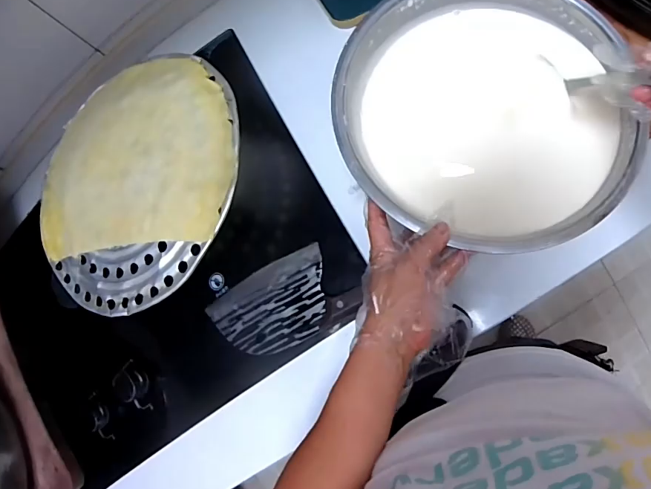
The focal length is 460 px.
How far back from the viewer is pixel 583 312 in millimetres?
1122

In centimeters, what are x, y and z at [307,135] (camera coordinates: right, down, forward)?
(-2.5, -12.9, 53.7)

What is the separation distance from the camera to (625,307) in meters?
1.083

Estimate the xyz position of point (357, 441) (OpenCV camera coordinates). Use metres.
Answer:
(0.018, 0.135, 0.295)

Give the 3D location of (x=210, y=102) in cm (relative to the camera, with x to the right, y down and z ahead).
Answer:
(-12.7, -14.9, 45.6)

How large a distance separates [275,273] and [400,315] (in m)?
0.218

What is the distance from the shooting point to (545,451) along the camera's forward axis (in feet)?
0.627

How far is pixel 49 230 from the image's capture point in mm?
511

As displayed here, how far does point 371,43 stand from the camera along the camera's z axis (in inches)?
16.34

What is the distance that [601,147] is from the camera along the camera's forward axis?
386 millimetres

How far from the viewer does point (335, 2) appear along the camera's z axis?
555 mm

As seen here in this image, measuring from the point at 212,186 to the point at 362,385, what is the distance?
24.6 centimetres

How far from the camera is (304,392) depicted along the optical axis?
1.600 ft

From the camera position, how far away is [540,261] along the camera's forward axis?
45.4 centimetres
